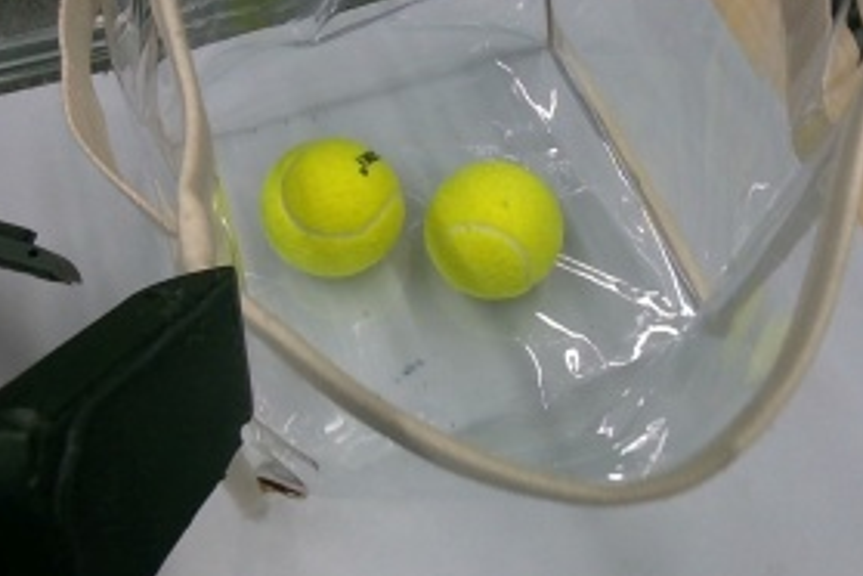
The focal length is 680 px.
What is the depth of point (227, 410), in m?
0.081
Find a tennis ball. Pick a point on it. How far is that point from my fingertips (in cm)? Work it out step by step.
Where the fingertips would meet: at (568, 289), depth ≈ 11.2 cm
Tennis ball: at (332, 193), depth ≈ 30.3 cm
Forward = object depth - fingertip depth = 30.3 - 11.2 = 19.1 cm
Right of the fingertips ≈ -9.1 cm
Down from the fingertips ≈ -3.2 cm
Total distance = √(forward² + right² + down²) = √(19.1² + (-9.1)² + (-3.2)²) = 21.4 cm
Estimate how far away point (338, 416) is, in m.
0.319
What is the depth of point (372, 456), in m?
0.312
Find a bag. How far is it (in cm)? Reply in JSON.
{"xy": [456, 20], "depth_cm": 41.8}
